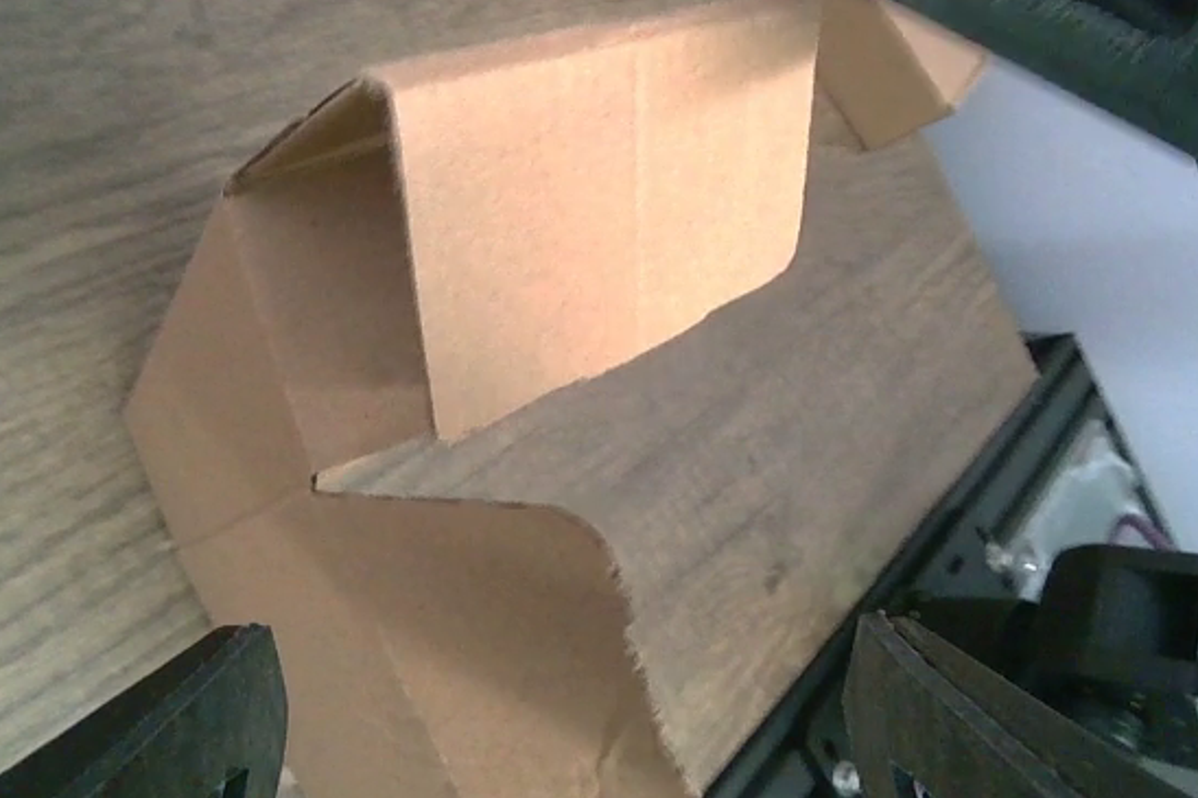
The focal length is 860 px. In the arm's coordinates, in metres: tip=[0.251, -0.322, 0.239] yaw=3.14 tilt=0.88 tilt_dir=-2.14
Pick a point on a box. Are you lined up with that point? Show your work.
Box: pixel (541, 591)
Going straight down, the gripper lands at: (189, 628)
Offset right in the image ≈ 0.006 m
Offset up in the image ≈ 0.009 m
Image right, in the arm's axes = (cos(yaw), sin(yaw)) = (cos(3.14), sin(3.14)) = (-1.000, 0.002)
Image up, in the arm's axes = (-sin(yaw), cos(yaw)) = (-0.002, -1.000)
Move = offset right × image right + offset up × image up = 0.006 × (-1.000, 0.002) + 0.009 × (-0.002, -1.000) = (-0.006, -0.009) m
Target = tip + move = (0.251, -0.322) + (-0.006, -0.009) = (0.245, -0.331) m
Length of the move = √((-0.006)² + (-0.009)²) = 0.011 m
Lined up (within 0.02 m)? 0.011 < 0.02, so yes
